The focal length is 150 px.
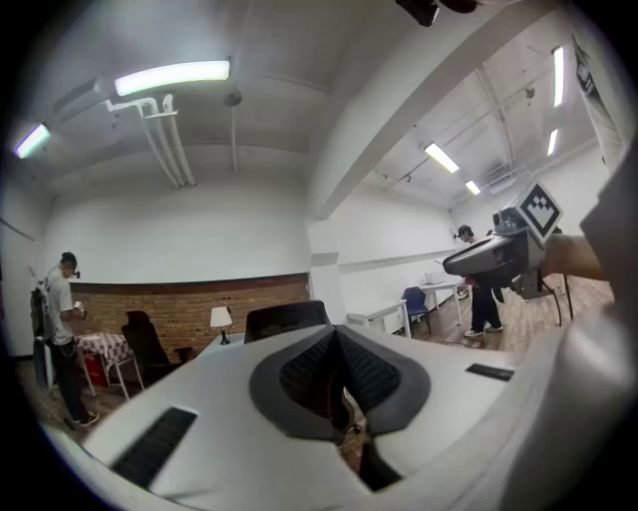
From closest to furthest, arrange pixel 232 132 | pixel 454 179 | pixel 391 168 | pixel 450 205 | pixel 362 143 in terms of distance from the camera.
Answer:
pixel 362 143, pixel 232 132, pixel 391 168, pixel 454 179, pixel 450 205

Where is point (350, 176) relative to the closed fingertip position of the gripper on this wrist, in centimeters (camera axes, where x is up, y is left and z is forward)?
(70.2, -21.3, 105.6)

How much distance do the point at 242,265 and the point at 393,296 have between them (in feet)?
7.862

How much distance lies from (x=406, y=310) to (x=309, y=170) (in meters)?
2.422

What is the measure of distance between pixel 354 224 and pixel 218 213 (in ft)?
6.265

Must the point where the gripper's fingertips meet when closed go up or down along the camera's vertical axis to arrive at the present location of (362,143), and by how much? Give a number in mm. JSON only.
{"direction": "up", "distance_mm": 835}

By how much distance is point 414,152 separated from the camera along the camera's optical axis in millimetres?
2016

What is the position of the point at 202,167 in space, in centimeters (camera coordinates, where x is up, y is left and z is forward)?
(121.9, 170.3, 160.3)

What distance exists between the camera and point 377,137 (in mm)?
804

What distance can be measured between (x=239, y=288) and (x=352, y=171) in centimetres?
168.0

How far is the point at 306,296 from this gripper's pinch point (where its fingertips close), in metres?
1.884

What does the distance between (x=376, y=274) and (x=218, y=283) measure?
88.16 inches

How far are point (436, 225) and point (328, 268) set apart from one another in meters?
3.653

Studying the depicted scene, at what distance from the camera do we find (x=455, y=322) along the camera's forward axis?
2.246 meters

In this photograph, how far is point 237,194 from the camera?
1.768m

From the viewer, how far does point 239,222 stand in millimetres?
1704

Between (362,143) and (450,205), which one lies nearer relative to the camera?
(362,143)

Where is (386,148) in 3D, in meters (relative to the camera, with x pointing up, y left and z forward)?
(0.755, -0.445, 0.901)

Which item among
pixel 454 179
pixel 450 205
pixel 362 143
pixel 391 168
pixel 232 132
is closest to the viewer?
pixel 362 143

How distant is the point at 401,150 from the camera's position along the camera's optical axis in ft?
6.475

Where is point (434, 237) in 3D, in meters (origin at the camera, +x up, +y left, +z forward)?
(0.435, -2.873, 3.404)

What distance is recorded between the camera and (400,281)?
8.552 ft

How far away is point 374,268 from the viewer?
239.2cm

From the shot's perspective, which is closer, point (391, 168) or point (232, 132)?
point (232, 132)

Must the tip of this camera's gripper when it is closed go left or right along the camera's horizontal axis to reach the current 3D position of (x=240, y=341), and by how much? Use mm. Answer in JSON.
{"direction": "left", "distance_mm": 779}

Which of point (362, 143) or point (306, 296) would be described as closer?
point (362, 143)

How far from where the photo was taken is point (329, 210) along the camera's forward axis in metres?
1.694
